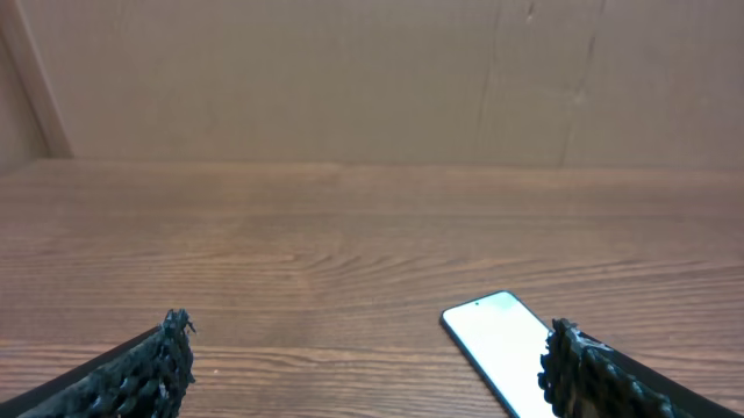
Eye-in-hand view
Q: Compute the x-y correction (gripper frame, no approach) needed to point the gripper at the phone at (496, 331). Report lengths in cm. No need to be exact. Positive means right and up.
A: [10, -15]
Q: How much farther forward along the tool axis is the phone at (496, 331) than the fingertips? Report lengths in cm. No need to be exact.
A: 16
